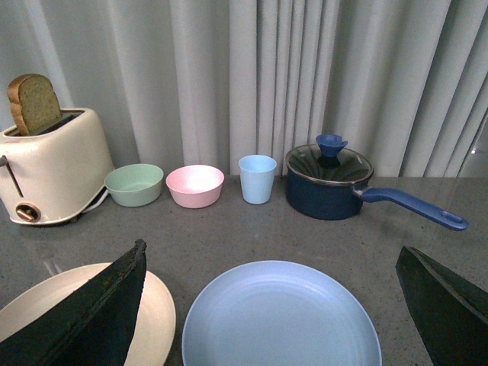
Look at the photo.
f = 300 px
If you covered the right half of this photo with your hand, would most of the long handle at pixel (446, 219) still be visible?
No
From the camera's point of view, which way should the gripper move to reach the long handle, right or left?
Right
